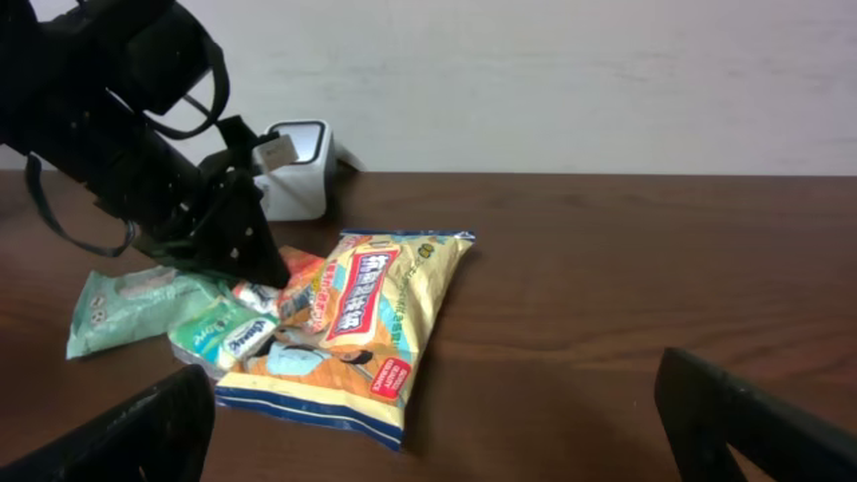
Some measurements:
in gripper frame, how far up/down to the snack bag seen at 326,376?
0.108 m down
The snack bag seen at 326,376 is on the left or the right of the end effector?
left
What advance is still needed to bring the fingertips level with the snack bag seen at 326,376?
about 0.125 m
